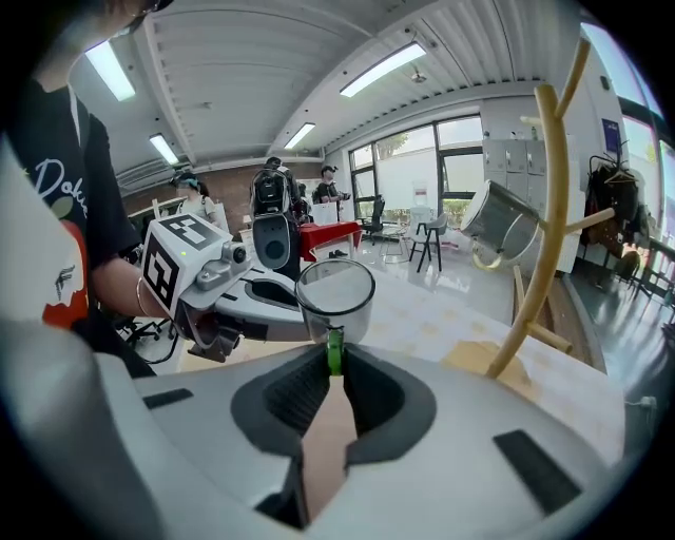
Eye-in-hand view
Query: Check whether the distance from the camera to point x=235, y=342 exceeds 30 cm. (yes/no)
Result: No.
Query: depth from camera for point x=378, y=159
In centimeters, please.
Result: Maybe 365.7 cm.
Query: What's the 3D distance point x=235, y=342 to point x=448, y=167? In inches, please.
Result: ~151.8 in
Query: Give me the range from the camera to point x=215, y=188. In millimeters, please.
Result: About 3365 mm.
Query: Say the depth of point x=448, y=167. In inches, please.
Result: I'd estimate 96.1 in.
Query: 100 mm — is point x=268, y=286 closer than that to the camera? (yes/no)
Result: No.
